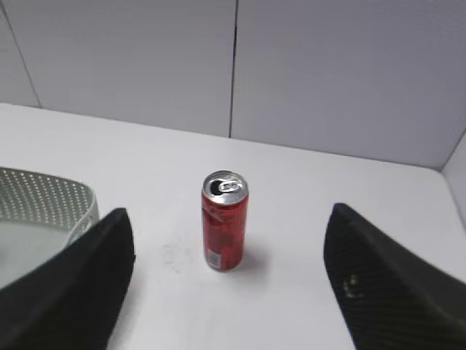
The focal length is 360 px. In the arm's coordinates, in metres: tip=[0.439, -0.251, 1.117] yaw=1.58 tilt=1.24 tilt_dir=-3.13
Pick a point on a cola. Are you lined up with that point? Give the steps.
Cola: at (224, 230)
Spot straight below the gripper: below the picture
Gap right in the picture: about -0.005 m
Gap up in the picture: about 0.175 m
Picture right, in the arm's axes = (cos(yaw), sin(yaw)) = (cos(1.58), sin(1.58)) = (-0.009, 1.000)
Picture up, in the arm's axes = (-sin(yaw), cos(yaw)) = (-1.000, -0.009)
Move = gap right * picture right + gap up * picture up = -0.005 * (-0.009, 1.000) + 0.175 * (-1.000, -0.009) = (-0.175, -0.007) m
Goal = tip + move = (0.439, -0.251) + (-0.175, -0.007) = (0.264, -0.258) m
Distance to move = sqrt((-0.175)^2 + (-0.007)^2) = 0.175 m
Lined up (within 0.02 m)? 0.175 >= 0.02, so no
